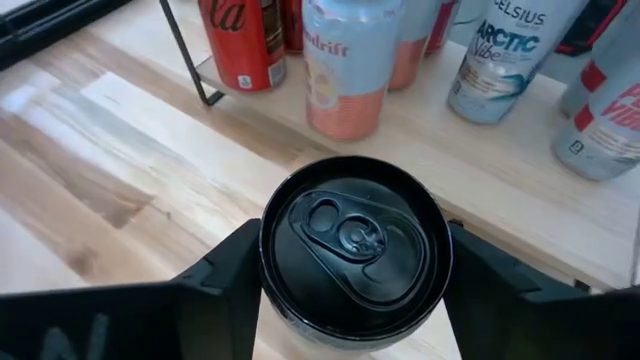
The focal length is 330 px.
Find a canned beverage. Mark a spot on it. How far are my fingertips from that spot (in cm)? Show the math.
Where the fingertips would meet: at (355, 237), depth ≈ 10.9 cm
Canned beverage: at (352, 28), depth ≈ 18.7 cm
Ahead = object depth − fingertip depth = 18.7 − 10.9 = 7.8 cm
Right of the fingertips ≈ 0.6 cm
Down from the fingertips ≈ -10.8 cm
Distance = √(ahead² + right² + down²) = √(7.8² + 0.6² + (-10.8)²) = 13.3 cm
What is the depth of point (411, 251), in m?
0.092
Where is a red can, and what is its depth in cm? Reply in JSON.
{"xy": [290, 25], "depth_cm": 30.2}
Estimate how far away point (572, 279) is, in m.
0.246
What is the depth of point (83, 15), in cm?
43.9
